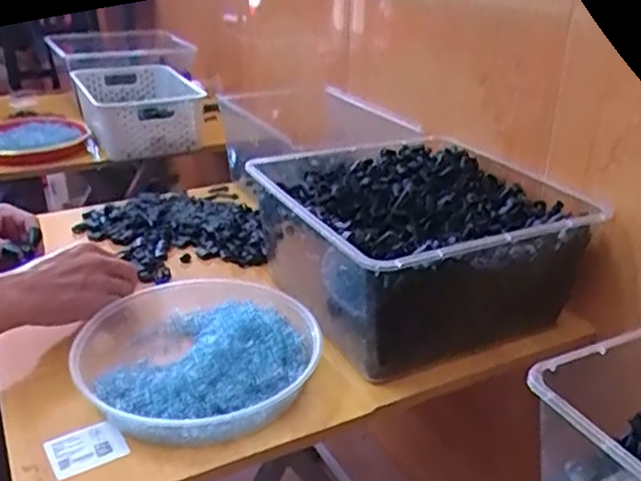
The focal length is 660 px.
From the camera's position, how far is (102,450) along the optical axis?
0.56 metres

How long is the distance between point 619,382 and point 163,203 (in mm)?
678

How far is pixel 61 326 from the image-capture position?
68.5 cm

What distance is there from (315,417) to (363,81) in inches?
27.86

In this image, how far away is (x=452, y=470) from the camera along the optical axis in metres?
1.25

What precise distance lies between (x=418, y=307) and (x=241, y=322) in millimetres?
174

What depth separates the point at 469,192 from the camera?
787 millimetres

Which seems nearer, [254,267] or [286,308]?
[286,308]

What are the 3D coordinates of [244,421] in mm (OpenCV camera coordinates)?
(-65, 155, 565)

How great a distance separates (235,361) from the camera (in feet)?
1.97

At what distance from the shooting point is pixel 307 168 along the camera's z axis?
2.632 ft

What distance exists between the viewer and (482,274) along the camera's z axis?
0.64 meters

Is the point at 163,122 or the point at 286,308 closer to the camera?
the point at 286,308

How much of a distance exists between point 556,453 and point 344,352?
0.26m

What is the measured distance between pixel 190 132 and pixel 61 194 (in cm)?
84.4

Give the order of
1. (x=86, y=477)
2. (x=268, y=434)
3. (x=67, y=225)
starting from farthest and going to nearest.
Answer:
(x=67, y=225) → (x=268, y=434) → (x=86, y=477)

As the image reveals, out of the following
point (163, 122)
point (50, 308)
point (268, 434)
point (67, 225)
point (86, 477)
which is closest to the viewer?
point (86, 477)

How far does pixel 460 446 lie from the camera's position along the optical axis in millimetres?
1240

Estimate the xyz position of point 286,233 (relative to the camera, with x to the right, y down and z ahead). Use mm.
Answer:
(-44, -9, 869)

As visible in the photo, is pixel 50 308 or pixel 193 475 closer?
pixel 193 475

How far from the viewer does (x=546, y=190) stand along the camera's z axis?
2.561 feet

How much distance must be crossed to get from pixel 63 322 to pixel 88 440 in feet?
0.49

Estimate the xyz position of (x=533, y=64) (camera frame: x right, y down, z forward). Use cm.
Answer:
(27.1, -22.4, 84.3)
